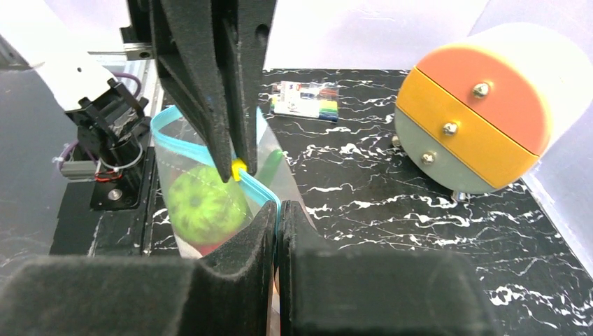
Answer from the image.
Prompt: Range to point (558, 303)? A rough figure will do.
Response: 47 centimetres

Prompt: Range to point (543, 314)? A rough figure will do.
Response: 45 centimetres

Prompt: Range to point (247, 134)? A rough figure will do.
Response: 17 centimetres

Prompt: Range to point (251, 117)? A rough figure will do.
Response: 16 centimetres

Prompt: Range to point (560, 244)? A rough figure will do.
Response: 53 centimetres

